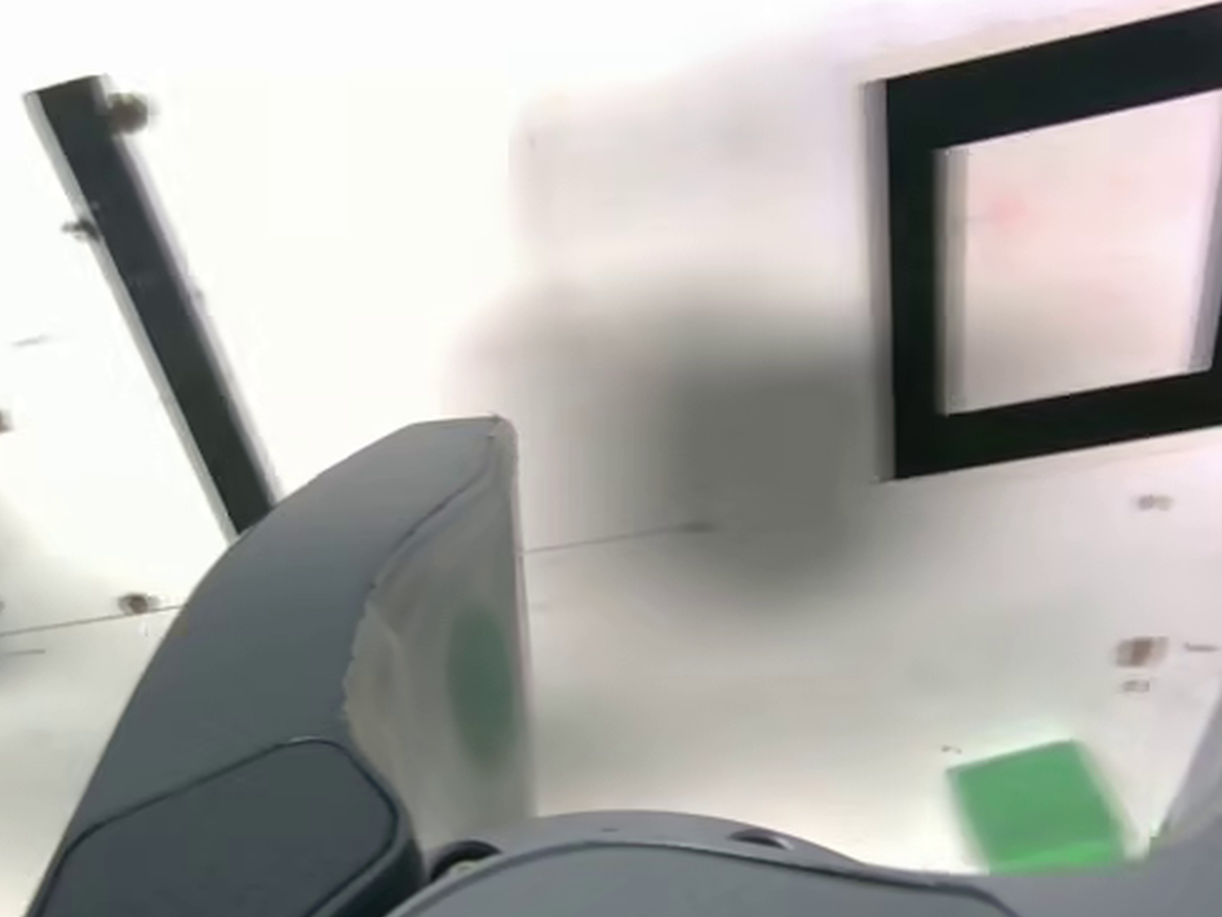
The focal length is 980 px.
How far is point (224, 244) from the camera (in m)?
0.245
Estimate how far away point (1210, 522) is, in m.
0.273
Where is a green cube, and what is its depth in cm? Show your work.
Location: (1032, 803)
Edge pixels: (964, 833), (1112, 795)
Apparent span = sqrt((1112 - 964)**2 + (833 - 795)**2) = 153 px
True span ~ 4.6 cm
Depth = focal length * true span / apparent span = 980 * 4.6 / 153 = 29.5 cm
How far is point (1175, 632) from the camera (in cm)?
29.5
